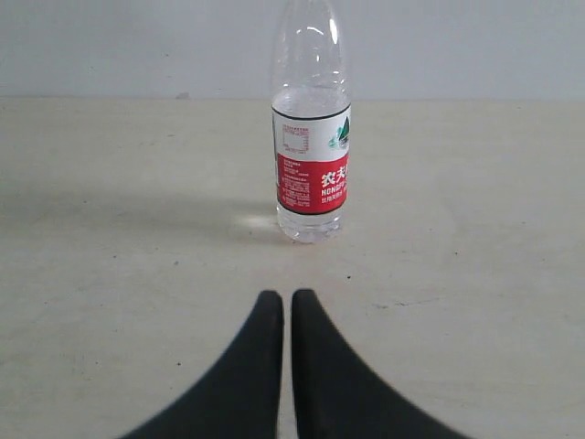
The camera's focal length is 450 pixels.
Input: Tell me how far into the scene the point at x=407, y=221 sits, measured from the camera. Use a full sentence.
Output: The point at x=407, y=221 sits 43.9 cm from the camera.
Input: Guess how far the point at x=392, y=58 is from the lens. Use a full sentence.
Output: The point at x=392, y=58 lies at roughly 63.7 cm from the camera.
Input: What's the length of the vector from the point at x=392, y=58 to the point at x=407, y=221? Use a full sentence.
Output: Taking depth into account, the point at x=392, y=58 and the point at x=407, y=221 are 29.8 cm apart.
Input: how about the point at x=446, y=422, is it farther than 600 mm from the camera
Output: No.
